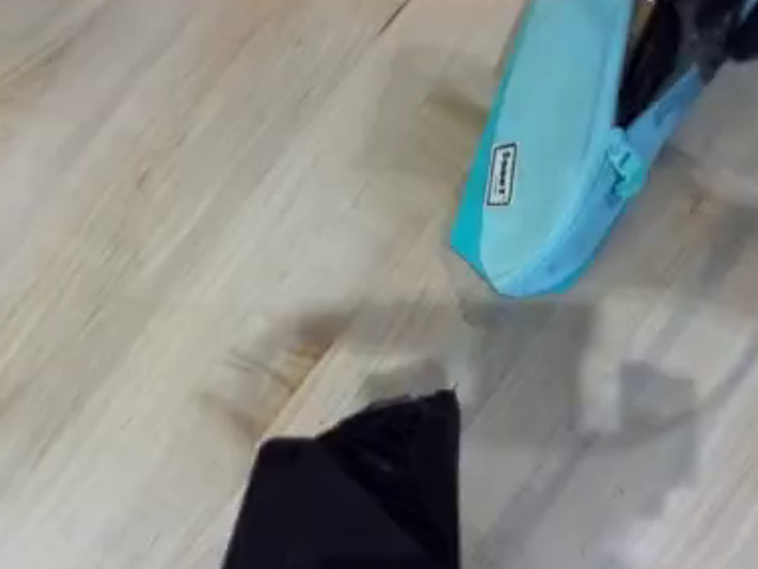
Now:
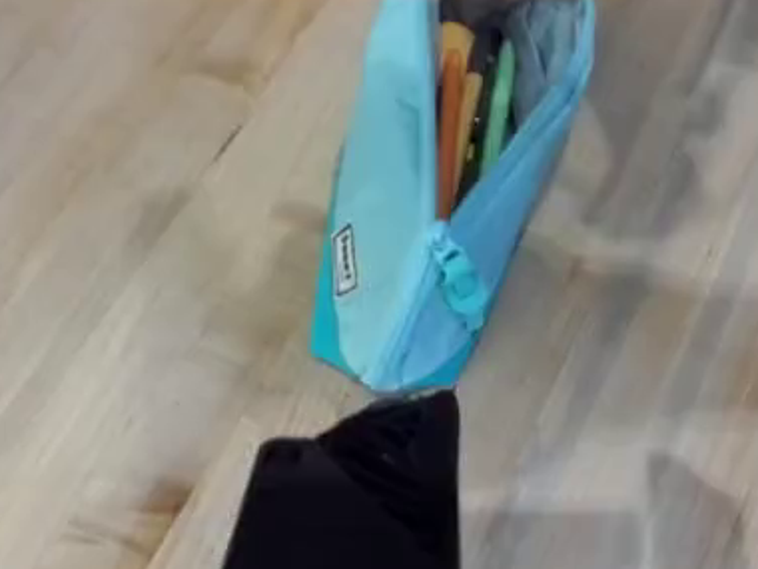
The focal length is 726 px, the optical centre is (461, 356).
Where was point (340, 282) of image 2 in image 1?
[492, 194]
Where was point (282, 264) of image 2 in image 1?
[431, 151]
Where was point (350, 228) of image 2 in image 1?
[513, 146]
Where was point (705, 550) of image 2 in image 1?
[746, 470]
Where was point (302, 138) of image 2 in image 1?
[466, 24]
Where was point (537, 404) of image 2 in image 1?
[634, 323]
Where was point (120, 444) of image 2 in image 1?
[275, 292]
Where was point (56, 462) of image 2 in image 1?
[221, 297]
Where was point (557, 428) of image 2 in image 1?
[647, 347]
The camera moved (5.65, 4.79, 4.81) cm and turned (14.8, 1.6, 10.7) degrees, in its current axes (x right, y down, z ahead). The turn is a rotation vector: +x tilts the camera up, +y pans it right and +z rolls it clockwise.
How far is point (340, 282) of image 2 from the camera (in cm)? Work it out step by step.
Same point in image 1: (492, 194)
Lens distortion: small
With the camera's turn undone = (492, 194) rotated by (-14.8, -1.6, -10.7) degrees = (459, 382)
Parallax in x = 459 - 340 = 119 px
Pixels from centre = 459 - 461 = -2 px
Depth = (focal length × move right - pixels from centre × move ahead) / parallax = (726 × 5.65 - (-2) × 4.81) / 119 = (4101.9 - (-9.62)) / 119 = 4111.52 / 119 = 34.6 cm
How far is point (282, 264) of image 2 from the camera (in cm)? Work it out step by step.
Same point in image 1: (431, 151)
Lens distortion: small
With the camera's turn undone = (431, 151) rotated by (-14.8, -1.6, -10.7) degrees = (393, 353)
Parallax in x = 393 - 282 = 111 px
Pixels from centre = 393 - 461 = -68 px
Depth = (focal length × move right - pixels from centre × move ahead) / parallax = (726 × 5.65 - (-68) × 4.81) / 111 = (4101.9 - (-327.08)) / 111 = 4428.98 / 111 = 39.9 cm
